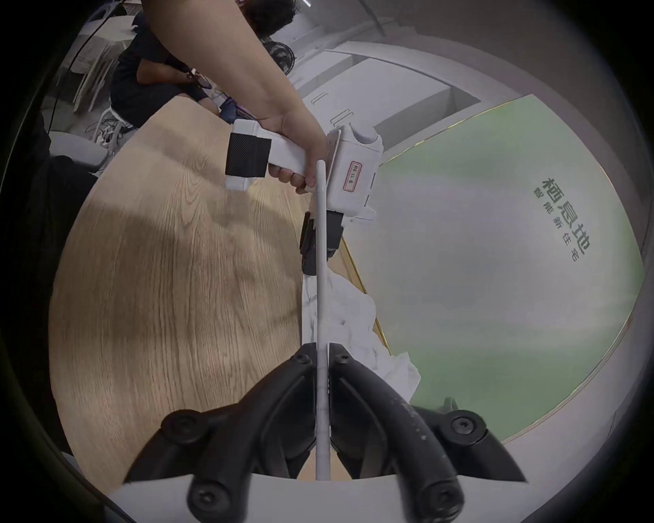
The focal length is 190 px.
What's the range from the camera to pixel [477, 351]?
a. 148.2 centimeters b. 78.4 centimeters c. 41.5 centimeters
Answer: c
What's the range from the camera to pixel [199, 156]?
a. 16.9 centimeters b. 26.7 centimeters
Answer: b
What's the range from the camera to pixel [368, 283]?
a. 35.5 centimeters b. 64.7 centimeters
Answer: b
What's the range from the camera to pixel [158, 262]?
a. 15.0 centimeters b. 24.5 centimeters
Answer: a
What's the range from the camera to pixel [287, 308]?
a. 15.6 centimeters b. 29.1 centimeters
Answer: b
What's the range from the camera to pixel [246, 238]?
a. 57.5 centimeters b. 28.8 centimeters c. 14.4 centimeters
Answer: b
